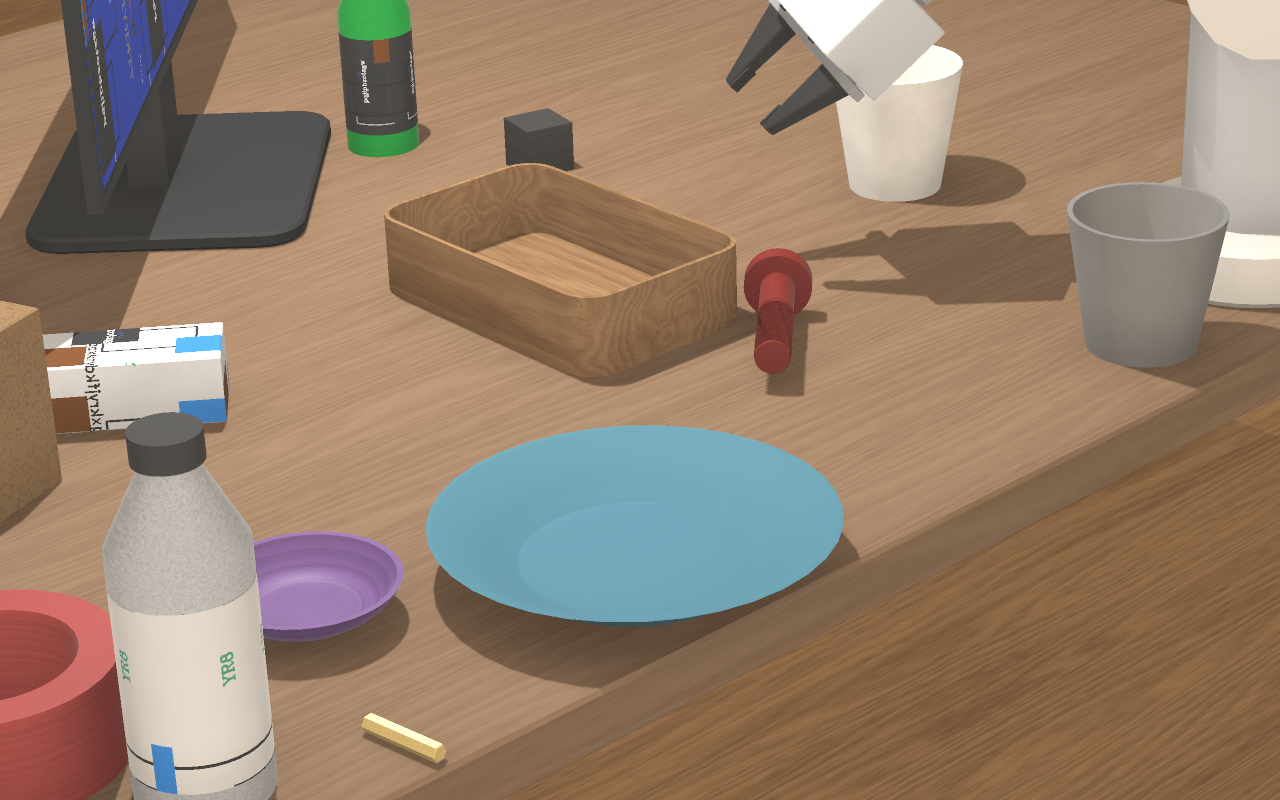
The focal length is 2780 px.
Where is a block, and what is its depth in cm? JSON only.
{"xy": [539, 139], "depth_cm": 175.2}
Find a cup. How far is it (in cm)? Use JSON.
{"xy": [902, 131], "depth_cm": 167.9}
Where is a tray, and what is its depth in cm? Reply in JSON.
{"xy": [568, 256], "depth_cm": 163.6}
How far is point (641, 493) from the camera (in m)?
1.354
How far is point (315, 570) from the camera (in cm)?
129.3
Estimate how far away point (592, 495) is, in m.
1.352
